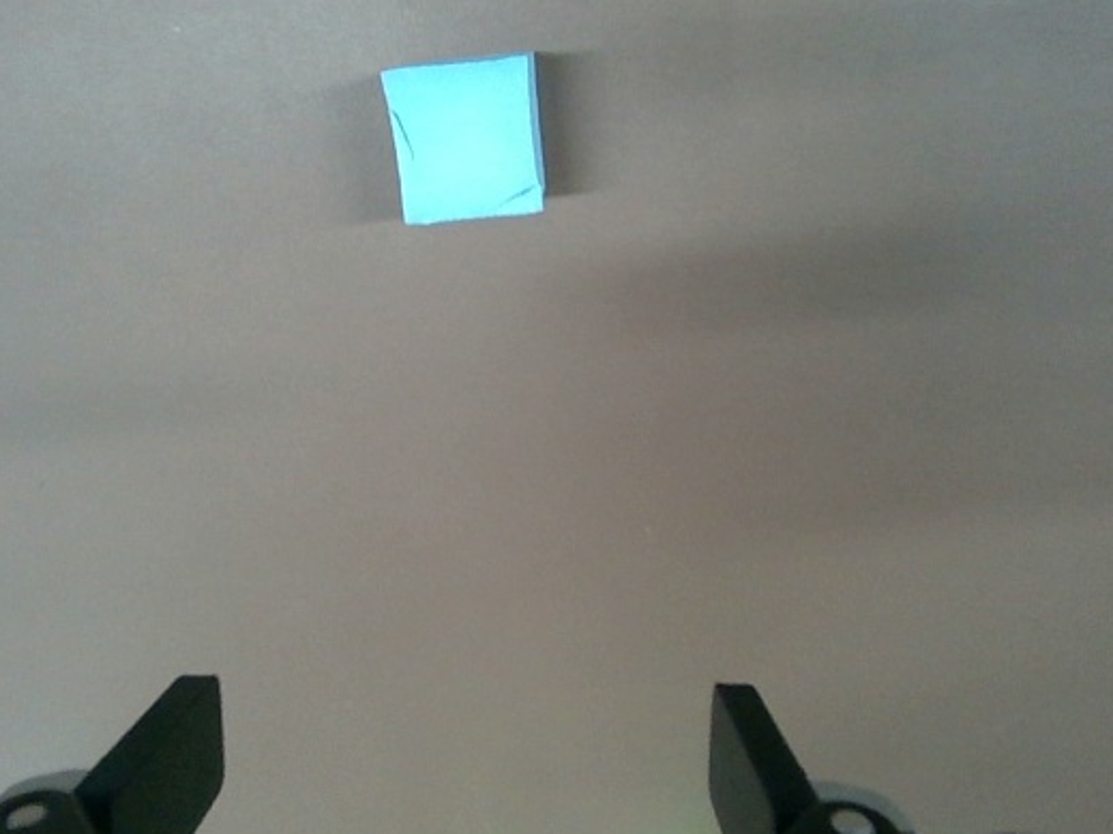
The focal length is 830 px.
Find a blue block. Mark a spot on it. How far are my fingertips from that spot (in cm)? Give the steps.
Where the fingertips would meet: pixel (467, 730), depth ≈ 16.4 cm
Blue block: pixel (462, 116), depth ≈ 33.1 cm
Forward = object depth − fingertip depth = 33.1 − 16.4 = 16.7 cm
Right of the fingertips ≈ -1.2 cm
Down from the fingertips ≈ -18.2 cm
Total distance = √(forward² + right² + down²) = √(16.7² + (-1.2)² + (-18.2)²) = 24.7 cm
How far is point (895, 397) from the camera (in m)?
0.431
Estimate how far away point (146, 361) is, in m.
0.443
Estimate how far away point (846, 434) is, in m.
0.442
